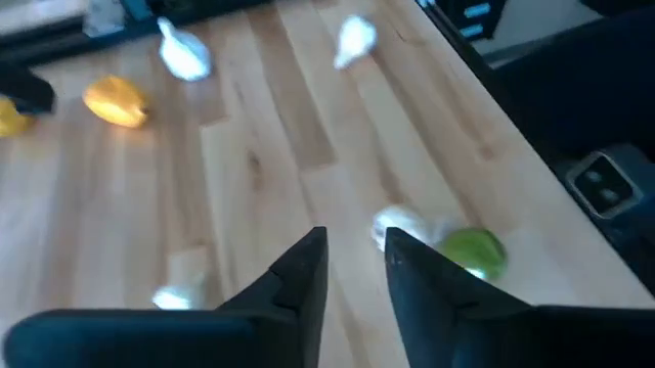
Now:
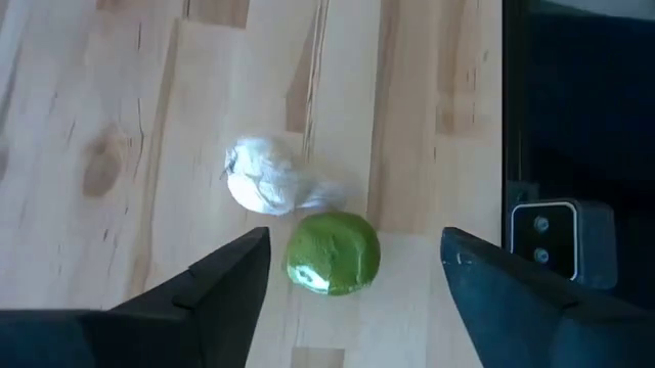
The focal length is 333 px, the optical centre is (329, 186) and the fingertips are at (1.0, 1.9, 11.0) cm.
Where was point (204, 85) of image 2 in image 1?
[332, 201]
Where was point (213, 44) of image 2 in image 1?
[325, 177]
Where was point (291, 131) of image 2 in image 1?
[396, 202]
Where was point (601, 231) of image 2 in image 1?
[636, 159]
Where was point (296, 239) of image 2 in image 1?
[447, 254]
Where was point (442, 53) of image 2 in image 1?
[458, 118]
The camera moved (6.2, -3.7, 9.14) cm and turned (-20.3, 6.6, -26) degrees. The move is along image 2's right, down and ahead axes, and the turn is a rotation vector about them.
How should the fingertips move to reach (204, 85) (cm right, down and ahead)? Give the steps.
Match in image 1: (332, 201)
Lens distortion: small
Corrected for the turn = (332, 201) rotated by (20.3, -6.6, 26) degrees = (314, 74)
Shift in x = 314 - 204 = 110 px
Pixels from centre = 314 - 329 = -15 px
Depth = (focal length * move right - pixels from centre * move ahead) / shift = (333 * 6.2 - (-15) * 9.14) / 110 = (2064.6 - (-137.1)) / 110 = 2201.7 / 110 = 20.0 cm
Right of the camera ≈ -7.6 cm
Down from the camera ≈ -6.2 cm
From the fingertips = (right, down, depth) - fingertips = (-7.6, -6.2, 20.0) - (1.0, 1.9, 11.0) = (-8.6, -8.1, 9.0) cm
Between the fingers? no
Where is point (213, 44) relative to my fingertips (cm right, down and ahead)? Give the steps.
Match in image 1: (325, 177)
Lens distortion: small
Corrected for the turn = (325, 177) rotated by (20.3, -6.6, 26) degrees = (318, 46)
Shift in x = 318 - 213 = 105 px
Pixels from centre = 318 - 329 = -11 px
Depth = (focal length * move right - pixels from centre * move ahead) / shift = (333 * 6.2 - (-11) * 9.14) / 105 = (2064.6 - (-100.54)) / 105 = 2165.14 / 105 = 20.6 cm
Right of the camera ≈ -7.3 cm
Down from the camera ≈ -8.9 cm
From the fingertips = (right, down, depth) - fingertips = (-7.3, -8.9, 20.6) - (1.0, 1.9, 11.0) = (-8.3, -10.8, 9.6) cm
Between the fingers? no
